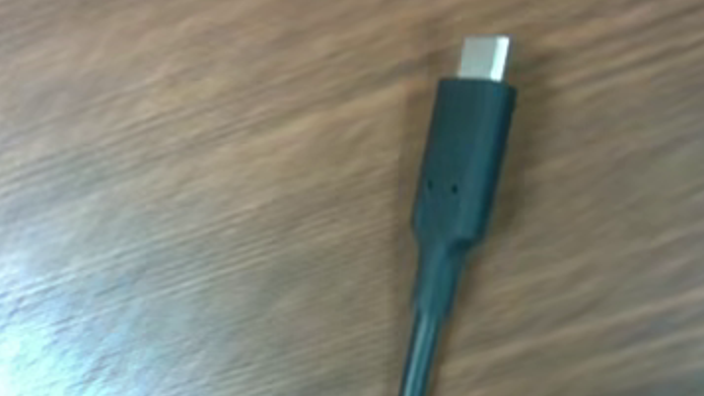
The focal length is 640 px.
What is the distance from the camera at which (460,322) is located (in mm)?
97

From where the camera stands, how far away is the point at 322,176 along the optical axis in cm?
10.3

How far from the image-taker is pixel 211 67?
108 mm

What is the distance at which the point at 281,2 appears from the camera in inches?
4.24

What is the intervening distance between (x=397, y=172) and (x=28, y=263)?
0.207 ft

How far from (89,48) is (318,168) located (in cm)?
4.4

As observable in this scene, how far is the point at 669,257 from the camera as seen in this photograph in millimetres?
94

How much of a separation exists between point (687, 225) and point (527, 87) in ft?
0.106

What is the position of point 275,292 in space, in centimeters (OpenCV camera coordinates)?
(-1.2, 1.5, 10.2)

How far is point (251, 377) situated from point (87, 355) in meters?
0.028

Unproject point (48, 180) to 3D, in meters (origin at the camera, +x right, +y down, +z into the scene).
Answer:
(-0.050, -0.003, 0.110)

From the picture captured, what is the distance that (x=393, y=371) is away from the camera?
98 mm

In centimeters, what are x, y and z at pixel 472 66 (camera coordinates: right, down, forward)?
(1.8, -2.0, 9.6)

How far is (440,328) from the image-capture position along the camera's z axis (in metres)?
0.098

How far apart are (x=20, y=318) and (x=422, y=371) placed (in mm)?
67

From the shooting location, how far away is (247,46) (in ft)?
0.353

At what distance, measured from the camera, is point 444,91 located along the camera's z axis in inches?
3.76

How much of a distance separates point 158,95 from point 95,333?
40 millimetres
